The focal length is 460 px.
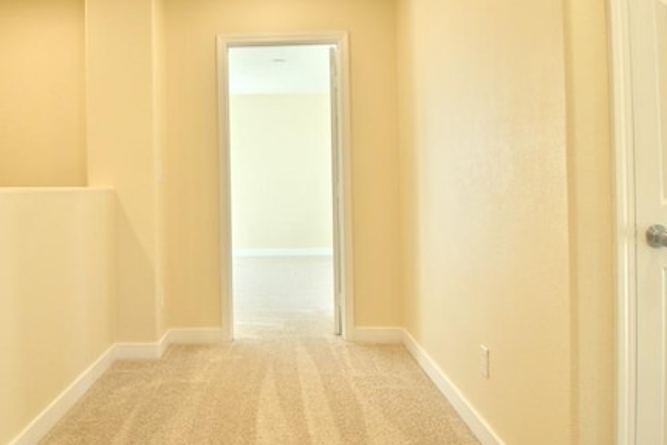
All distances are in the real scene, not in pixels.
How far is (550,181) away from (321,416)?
57.1 inches

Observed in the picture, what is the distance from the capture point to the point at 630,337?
1.47 metres

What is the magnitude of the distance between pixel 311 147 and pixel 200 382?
5220 mm

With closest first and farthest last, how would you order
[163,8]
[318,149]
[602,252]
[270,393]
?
[602,252]
[270,393]
[163,8]
[318,149]

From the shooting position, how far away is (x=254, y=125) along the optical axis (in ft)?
23.5

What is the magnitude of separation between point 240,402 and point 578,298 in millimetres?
1617

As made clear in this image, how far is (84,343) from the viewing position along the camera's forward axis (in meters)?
2.39

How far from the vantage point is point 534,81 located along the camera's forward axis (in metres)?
1.57

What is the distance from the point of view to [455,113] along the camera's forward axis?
225 centimetres

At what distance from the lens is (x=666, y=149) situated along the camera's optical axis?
145 cm

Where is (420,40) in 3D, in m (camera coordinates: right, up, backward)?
(0.49, 1.06, -2.71)

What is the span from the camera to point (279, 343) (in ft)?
10.7

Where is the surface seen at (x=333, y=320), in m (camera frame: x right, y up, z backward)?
(-0.03, -0.78, -3.82)

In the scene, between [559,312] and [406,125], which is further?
[406,125]

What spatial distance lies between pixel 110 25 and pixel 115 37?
0.08m

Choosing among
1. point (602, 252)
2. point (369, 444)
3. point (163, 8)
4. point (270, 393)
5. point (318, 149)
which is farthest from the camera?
point (318, 149)

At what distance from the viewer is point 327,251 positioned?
7520mm

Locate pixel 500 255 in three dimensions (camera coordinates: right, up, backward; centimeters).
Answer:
(62, -12, -188)

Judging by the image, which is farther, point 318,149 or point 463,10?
point 318,149

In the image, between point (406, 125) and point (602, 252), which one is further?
point (406, 125)

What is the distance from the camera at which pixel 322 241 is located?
752cm

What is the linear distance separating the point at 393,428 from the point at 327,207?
5.42m

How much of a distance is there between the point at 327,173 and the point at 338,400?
5.26 m
